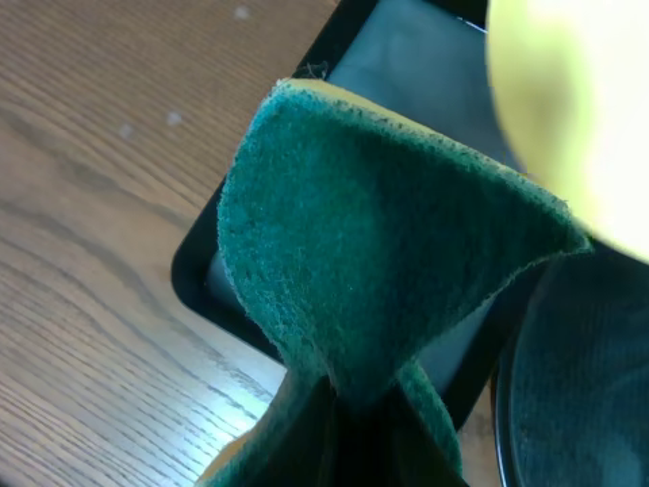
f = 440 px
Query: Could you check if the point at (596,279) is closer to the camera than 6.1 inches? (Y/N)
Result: N
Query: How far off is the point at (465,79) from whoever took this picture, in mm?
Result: Approx. 301 millimetres
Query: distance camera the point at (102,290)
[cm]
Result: Approx. 29.5 centimetres
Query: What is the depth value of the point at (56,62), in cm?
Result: Approx. 31.8 centimetres
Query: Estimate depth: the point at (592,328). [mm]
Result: Approx. 274 millimetres
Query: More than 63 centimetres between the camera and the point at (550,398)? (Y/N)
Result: N
